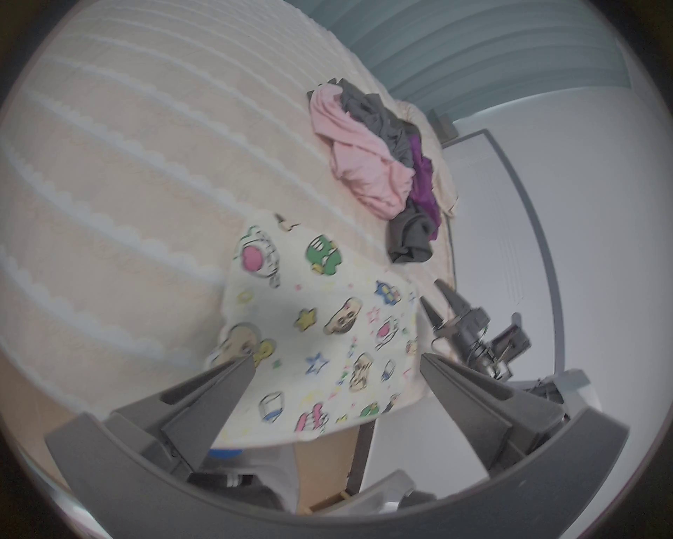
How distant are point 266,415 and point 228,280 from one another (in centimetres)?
12.6

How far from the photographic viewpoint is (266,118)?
0.204m

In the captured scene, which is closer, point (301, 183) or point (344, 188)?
point (301, 183)

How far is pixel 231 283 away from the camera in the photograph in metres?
0.145

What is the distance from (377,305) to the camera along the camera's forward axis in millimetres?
254

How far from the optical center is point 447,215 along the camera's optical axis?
850 millimetres

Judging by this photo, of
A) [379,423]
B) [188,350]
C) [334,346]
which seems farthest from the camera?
[379,423]

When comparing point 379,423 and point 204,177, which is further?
point 379,423

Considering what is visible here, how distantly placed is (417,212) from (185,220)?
0.430 m

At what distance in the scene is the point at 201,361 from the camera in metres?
0.124

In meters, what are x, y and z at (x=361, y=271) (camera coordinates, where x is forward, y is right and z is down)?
(0.248, 0.034, 0.003)

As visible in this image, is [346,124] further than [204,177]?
Yes

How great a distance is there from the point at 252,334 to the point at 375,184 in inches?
11.43

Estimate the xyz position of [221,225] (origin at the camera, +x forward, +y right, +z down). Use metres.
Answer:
(0.158, -0.112, -0.044)

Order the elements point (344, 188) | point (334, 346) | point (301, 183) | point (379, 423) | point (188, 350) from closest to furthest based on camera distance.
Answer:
point (188, 350) < point (334, 346) < point (301, 183) < point (344, 188) < point (379, 423)

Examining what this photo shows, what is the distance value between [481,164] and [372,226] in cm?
103.7

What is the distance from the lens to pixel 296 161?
0.763 feet

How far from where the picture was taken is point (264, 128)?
0.200 meters

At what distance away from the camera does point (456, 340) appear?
0.888ft

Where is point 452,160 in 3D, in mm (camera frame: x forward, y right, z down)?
(939, 753, -706)

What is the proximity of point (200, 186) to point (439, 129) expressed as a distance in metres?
1.600

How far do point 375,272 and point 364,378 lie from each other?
151mm

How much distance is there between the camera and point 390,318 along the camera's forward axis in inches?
10.55
